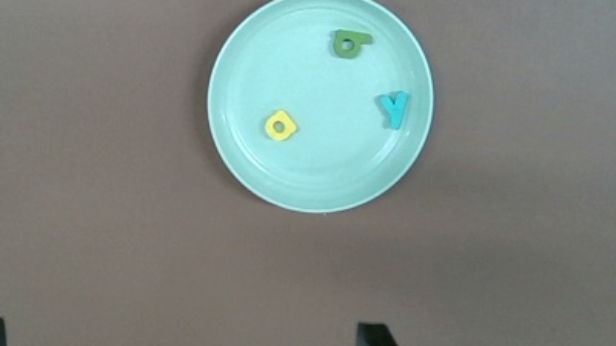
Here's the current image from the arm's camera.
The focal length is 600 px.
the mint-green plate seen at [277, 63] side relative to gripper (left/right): right
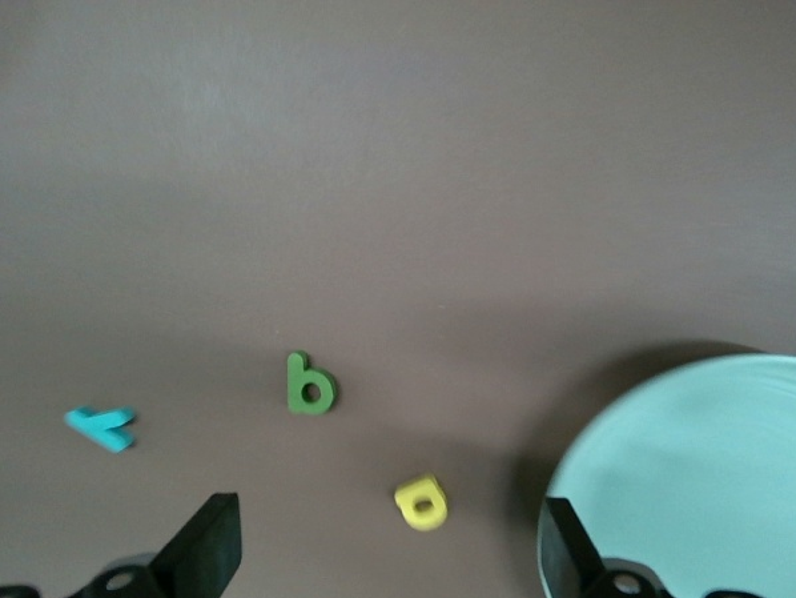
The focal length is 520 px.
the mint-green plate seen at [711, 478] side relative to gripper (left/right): right
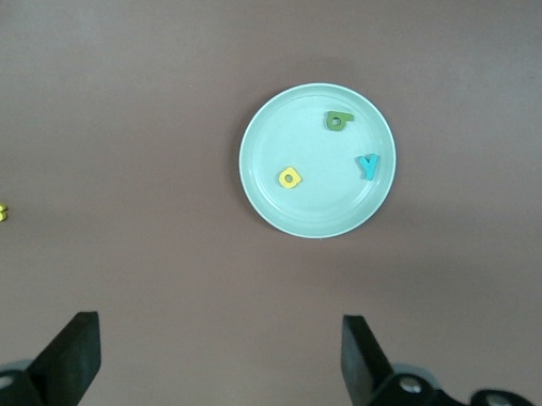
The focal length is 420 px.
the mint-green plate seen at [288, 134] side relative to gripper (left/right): right
